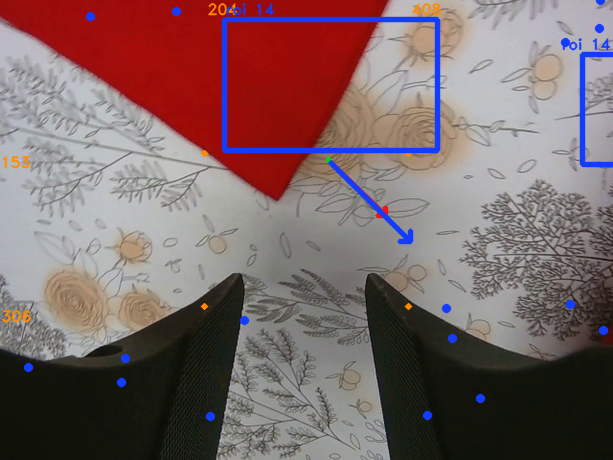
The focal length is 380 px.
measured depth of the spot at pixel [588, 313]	169 mm
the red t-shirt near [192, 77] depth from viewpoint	165 mm
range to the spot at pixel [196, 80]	165 mm
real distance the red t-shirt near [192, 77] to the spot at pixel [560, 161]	159 mm
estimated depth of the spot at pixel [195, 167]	179 mm
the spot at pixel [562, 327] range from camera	173 mm
